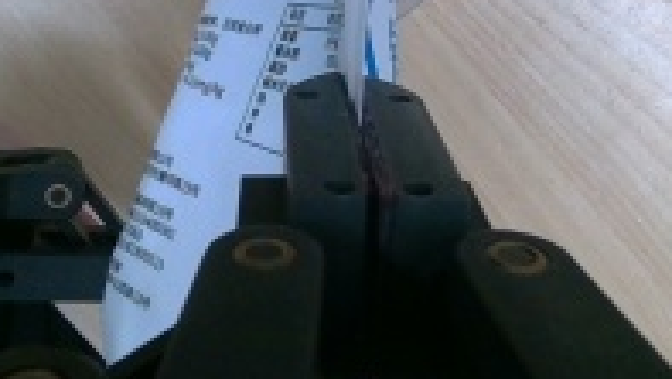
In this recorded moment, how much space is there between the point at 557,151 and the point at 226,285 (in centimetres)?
24.2

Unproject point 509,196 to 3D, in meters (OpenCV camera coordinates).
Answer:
(0.067, 0.002, 0.294)

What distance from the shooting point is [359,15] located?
0.419 feet

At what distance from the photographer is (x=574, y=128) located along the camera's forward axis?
0.290 metres

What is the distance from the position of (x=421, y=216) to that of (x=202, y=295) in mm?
27

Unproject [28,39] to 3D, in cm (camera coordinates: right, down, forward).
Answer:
(-11.6, -5.6, 26.8)

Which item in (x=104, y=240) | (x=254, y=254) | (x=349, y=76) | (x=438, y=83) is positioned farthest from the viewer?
(x=438, y=83)

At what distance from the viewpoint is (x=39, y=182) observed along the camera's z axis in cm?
14.1

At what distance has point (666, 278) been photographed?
0.306 m

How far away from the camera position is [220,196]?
0.142 metres

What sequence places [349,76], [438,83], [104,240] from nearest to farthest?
[349,76] → [104,240] → [438,83]

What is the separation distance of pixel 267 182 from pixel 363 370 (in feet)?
0.083

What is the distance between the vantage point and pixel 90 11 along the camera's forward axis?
0.267m

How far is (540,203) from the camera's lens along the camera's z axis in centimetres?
29.5

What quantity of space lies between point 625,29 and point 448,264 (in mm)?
234

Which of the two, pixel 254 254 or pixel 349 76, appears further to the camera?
pixel 349 76

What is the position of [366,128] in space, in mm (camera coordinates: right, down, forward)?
(4, -9, 103)

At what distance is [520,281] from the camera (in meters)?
0.073

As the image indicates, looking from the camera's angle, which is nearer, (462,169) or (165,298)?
(165,298)

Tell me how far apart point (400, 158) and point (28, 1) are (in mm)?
223

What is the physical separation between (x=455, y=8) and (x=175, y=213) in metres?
0.166

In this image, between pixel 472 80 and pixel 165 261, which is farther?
pixel 472 80

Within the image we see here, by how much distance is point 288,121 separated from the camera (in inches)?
4.10
